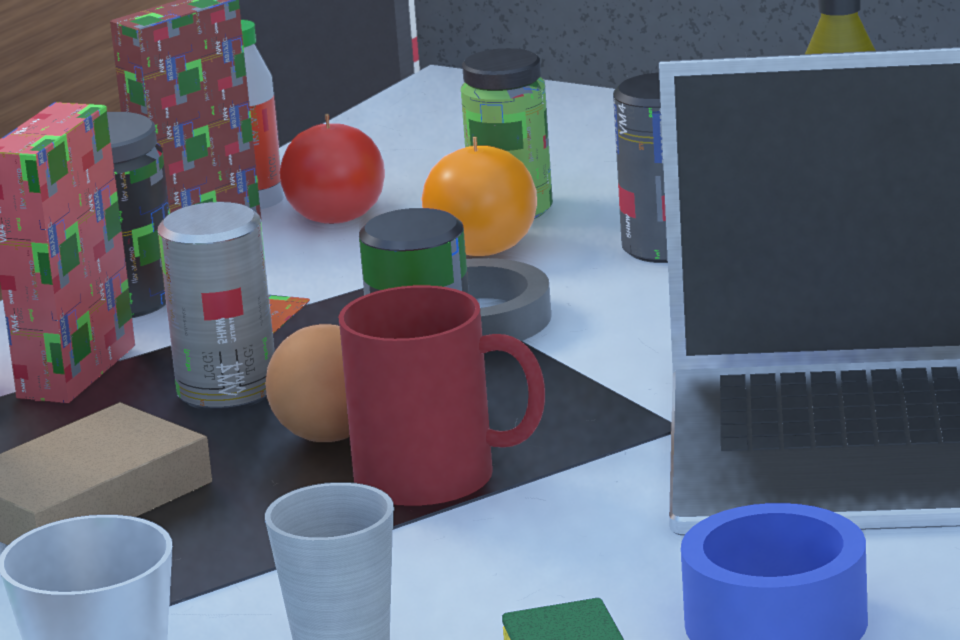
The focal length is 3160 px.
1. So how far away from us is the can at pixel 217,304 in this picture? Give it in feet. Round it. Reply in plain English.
7 ft or so.
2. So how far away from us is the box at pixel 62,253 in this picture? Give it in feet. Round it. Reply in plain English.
7 ft or so.
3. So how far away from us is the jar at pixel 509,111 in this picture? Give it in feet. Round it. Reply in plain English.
7 ft or so.
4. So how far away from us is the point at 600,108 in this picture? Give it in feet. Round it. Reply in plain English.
8 ft or so.
